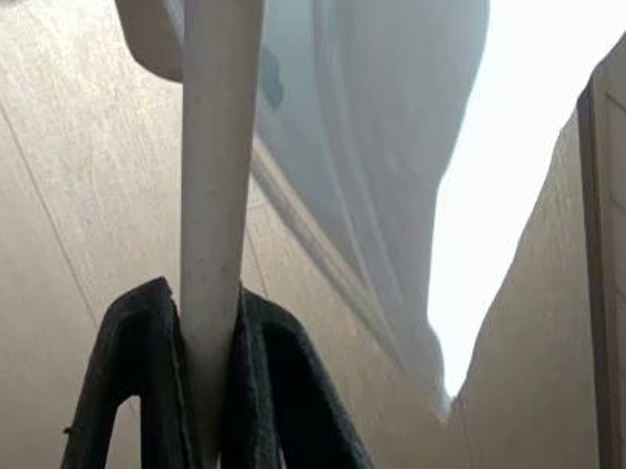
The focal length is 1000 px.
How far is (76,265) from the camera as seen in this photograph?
114.6 cm

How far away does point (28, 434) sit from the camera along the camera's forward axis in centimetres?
125.5

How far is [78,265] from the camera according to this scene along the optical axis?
114.6cm

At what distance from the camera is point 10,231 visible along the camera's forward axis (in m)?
1.105

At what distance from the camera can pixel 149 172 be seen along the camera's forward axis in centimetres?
110.9

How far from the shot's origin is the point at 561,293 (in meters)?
1.352

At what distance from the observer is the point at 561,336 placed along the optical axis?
1388 mm

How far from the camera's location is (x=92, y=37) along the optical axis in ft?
3.350

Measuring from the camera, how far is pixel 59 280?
3.772ft
